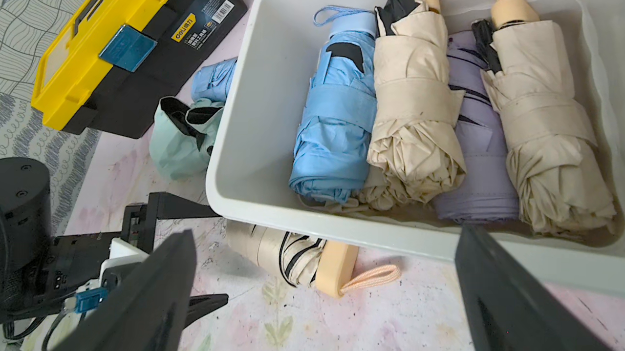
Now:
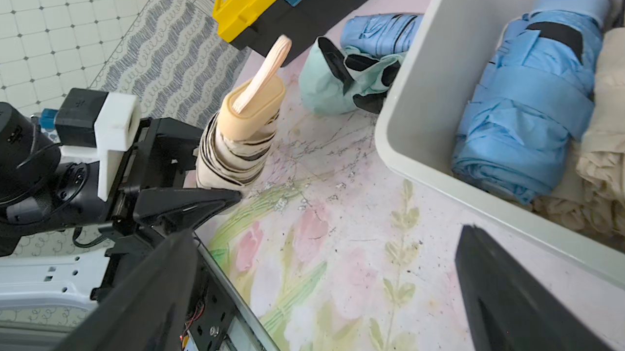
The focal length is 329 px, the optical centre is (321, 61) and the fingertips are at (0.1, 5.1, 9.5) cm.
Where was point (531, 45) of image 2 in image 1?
[327, 64]
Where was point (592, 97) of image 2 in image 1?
[376, 96]
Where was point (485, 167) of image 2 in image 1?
[306, 182]
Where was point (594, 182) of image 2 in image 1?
[381, 166]
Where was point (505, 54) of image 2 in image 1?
[315, 76]
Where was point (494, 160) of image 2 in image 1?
[312, 173]
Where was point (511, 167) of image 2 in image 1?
[326, 175]
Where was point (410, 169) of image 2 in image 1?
[235, 210]
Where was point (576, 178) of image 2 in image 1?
[379, 165]
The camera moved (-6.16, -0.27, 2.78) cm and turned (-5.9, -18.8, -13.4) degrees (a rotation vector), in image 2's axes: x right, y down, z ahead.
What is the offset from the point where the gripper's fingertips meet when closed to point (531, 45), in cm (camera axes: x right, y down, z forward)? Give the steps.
Same point in image 1: (327, 64)
Lens distortion: small
With the camera's turn undone = (327, 64) rotated by (5.9, 18.8, 13.4) degrees = (442, 44)
Disparity in x = 442 - 531 = -89 px
Pixels from centre = 442 - 321 = 121 px
Depth = (focal length × move right - pixels from centre × move ahead) / disparity = (329 × (-6.16) - 121 × 2.78) / (-89) = (-2026.64 - 336.38) / (-89) = -2363.02 / (-89) = 26.6 cm
Right of the camera = (x - centre x) × depth / focal length = (531 - 321) × 26.6 / 329 = 17.0 cm
Down from the camera = (y - centre y) × depth / focal length = (45 - 61) × 26.6 / 329 = -1.3 cm
Offset = (right, down, depth) - fingertips = (17.0, -1.3, 26.6) - (0.1, 5.1, 9.5) = (16.9, -6.4, 17.1) cm
Between the fingers? no
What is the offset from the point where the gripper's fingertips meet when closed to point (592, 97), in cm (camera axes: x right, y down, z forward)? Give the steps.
Same point in image 1: (376, 96)
Lens distortion: small
With the camera's turn undone = (376, 96) rotated by (5.9, 18.8, 13.4) degrees = (489, 91)
Disparity in x = 489 - 592 = -103 px
Pixels from centre = 489 - 321 = 168 px
Depth = (focal length × move right - pixels from centre × move ahead) / disparity = (329 × (-6.16) - 168 × 2.78) / (-103) = (-2026.64 - 467.04) / (-103) = -2493.68 / (-103) = 24.2 cm
Right of the camera = (x - centre x) × depth / focal length = (592 - 321) × 24.2 / 329 = 19.9 cm
Down from the camera = (y - centre y) × depth / focal length = (97 - 61) × 24.2 / 329 = 2.6 cm
Offset = (right, down, depth) - fingertips = (19.9, 2.6, 24.2) - (0.1, 5.1, 9.5) = (19.8, -2.5, 14.7) cm
Between the fingers? no
